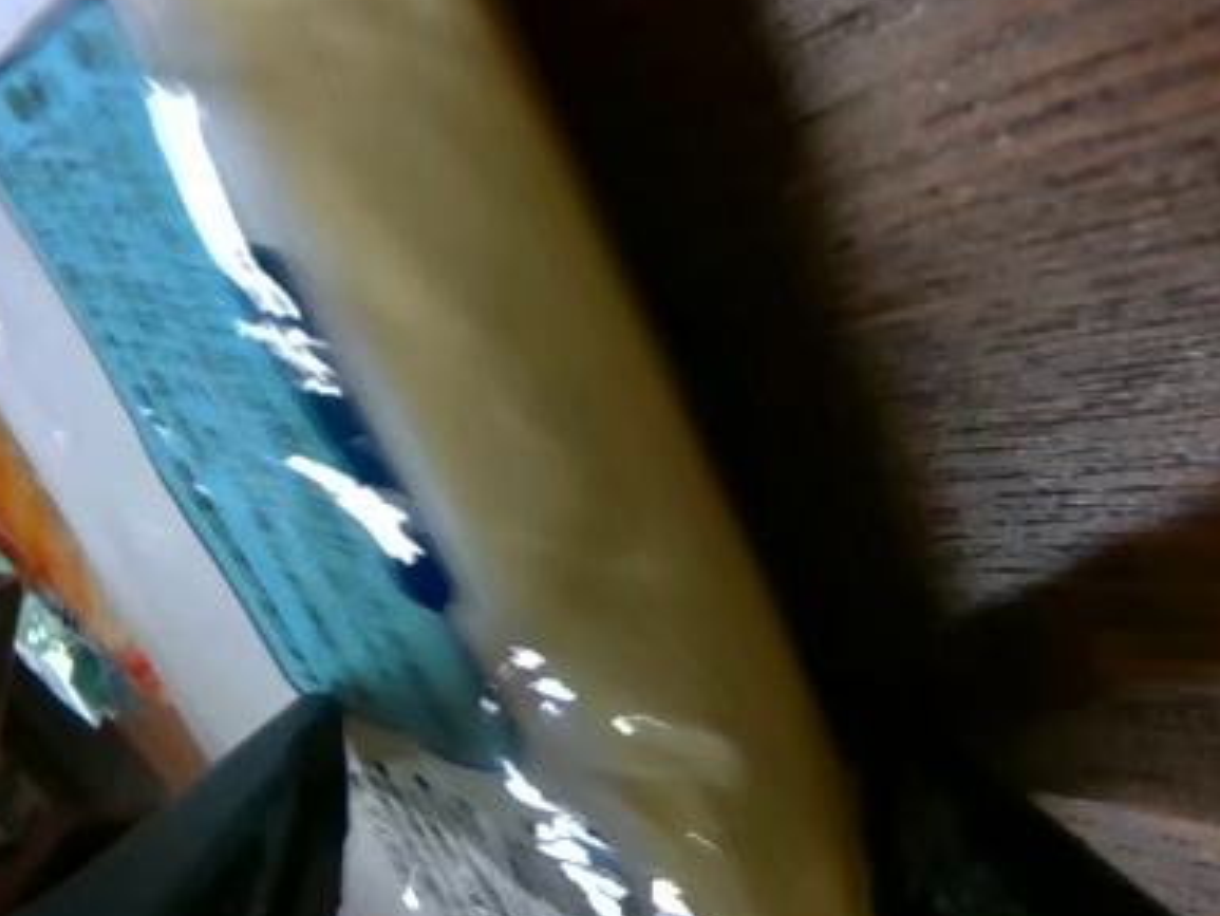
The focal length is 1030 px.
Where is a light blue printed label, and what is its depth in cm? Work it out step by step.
Position in the image: (201, 340)
Endpoints: (29, 38), (445, 757)
Size in the image = √((445 − 29)² + (757 − 38)²) = 831 px
True size ≈ 6.8 cm
Distance = focal length × true size ÷ size in the image = 1030 × 6.8 ÷ 831 = 8.4 cm
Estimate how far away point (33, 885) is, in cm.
20.0
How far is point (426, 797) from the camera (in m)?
0.098
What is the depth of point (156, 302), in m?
0.084
